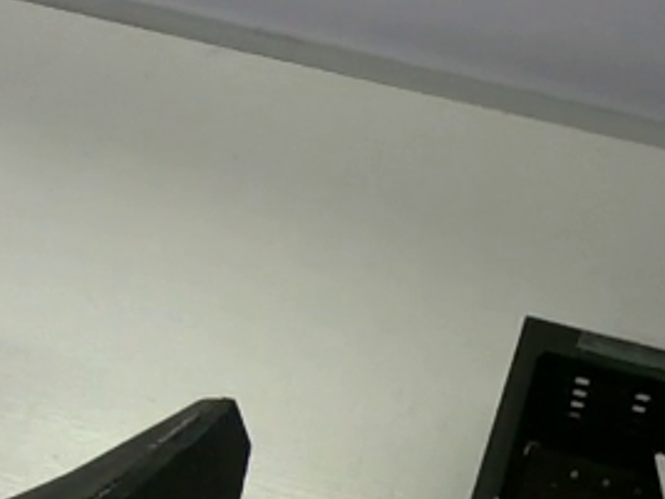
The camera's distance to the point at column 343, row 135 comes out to 68 cm.
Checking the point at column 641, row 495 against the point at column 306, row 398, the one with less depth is the point at column 641, row 495.
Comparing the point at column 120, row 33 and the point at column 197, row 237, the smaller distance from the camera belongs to the point at column 197, row 237.
